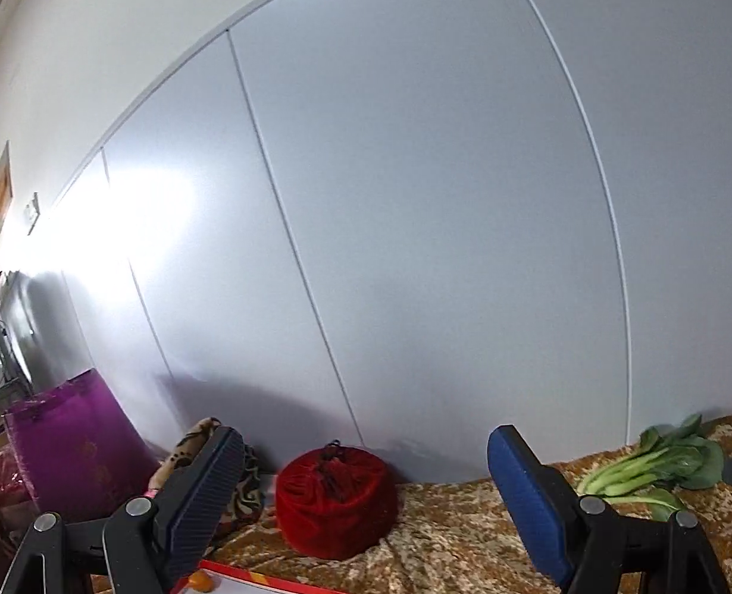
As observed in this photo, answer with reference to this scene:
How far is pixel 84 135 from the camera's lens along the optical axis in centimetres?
60.2

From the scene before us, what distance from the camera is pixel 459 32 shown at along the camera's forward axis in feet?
1.09

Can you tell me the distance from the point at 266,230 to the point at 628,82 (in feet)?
1.64

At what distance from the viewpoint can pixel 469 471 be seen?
0.47 meters

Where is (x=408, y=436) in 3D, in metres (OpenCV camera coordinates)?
(0.061, 0.198, 0.493)

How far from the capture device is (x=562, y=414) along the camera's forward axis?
404 mm

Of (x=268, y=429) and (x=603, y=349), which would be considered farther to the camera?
(x=268, y=429)

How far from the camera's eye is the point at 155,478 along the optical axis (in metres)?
0.43

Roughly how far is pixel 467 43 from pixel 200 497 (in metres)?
0.46

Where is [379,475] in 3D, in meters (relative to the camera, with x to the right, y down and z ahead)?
(0.018, 0.230, 0.434)

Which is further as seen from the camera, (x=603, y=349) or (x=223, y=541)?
(x=223, y=541)

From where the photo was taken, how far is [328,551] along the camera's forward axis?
0.38 m

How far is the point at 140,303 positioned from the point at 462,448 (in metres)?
0.64

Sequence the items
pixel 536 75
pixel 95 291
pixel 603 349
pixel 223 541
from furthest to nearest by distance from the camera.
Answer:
pixel 95 291
pixel 223 541
pixel 603 349
pixel 536 75

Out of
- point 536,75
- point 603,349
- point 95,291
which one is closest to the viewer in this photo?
point 536,75

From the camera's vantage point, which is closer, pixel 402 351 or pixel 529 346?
pixel 529 346

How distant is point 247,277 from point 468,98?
1.253 ft

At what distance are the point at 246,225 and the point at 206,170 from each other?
117mm

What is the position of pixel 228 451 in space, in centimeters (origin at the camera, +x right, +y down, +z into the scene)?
(-4.0, 4.5, 9.5)

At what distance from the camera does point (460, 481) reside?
0.48 meters

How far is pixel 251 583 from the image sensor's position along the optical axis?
353 millimetres

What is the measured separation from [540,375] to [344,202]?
318 mm

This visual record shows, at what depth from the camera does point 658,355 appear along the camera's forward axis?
1.107ft
